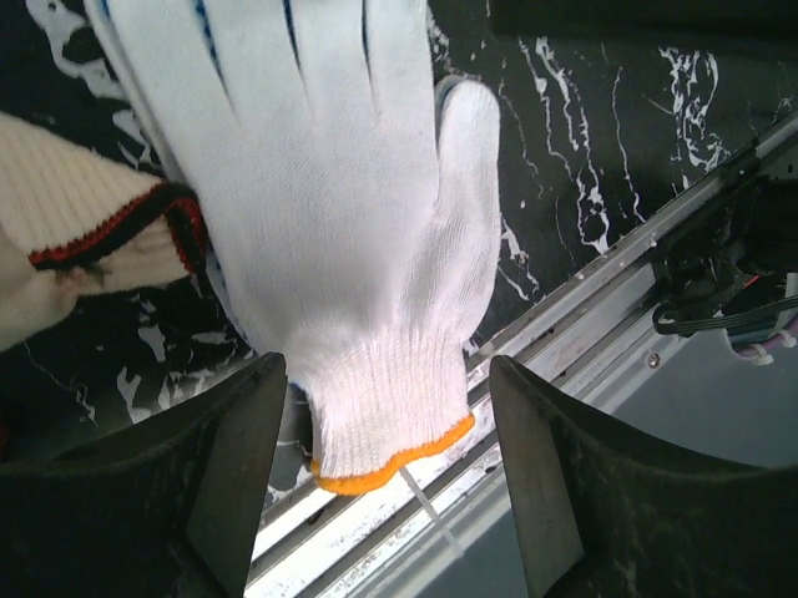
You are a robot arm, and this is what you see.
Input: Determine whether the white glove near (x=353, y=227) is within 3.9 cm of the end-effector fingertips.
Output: No.
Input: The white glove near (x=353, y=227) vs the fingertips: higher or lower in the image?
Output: Higher.
